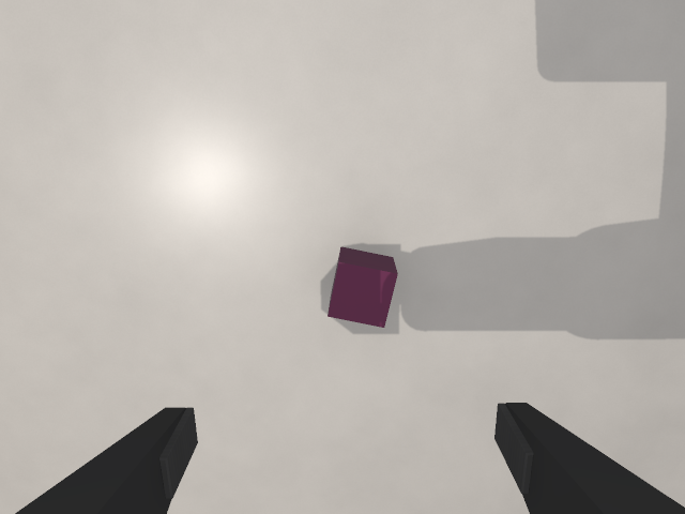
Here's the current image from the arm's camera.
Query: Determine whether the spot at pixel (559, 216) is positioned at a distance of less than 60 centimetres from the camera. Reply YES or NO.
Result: YES
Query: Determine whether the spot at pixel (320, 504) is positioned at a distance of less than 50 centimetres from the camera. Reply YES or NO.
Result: YES
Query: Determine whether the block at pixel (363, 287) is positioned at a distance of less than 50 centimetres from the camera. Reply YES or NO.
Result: YES
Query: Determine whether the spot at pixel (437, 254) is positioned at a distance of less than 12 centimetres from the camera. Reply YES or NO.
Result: NO
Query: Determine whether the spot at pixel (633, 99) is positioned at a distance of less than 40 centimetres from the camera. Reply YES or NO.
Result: YES
